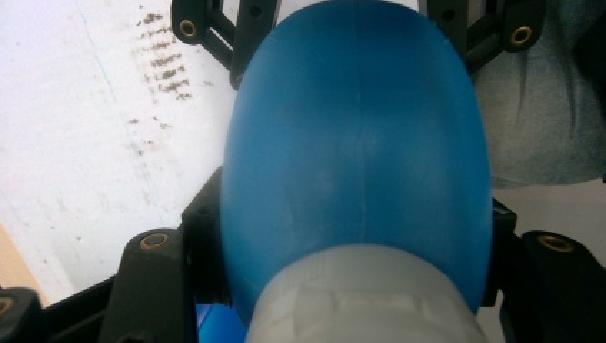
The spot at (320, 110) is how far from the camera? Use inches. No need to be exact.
Roughly 3 inches.
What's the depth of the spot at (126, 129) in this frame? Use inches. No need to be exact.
Roughly 12 inches.
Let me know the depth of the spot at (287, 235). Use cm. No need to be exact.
Roughly 7 centimeters.
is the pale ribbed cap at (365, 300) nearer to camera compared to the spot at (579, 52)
Yes.
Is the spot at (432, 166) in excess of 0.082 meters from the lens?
No.
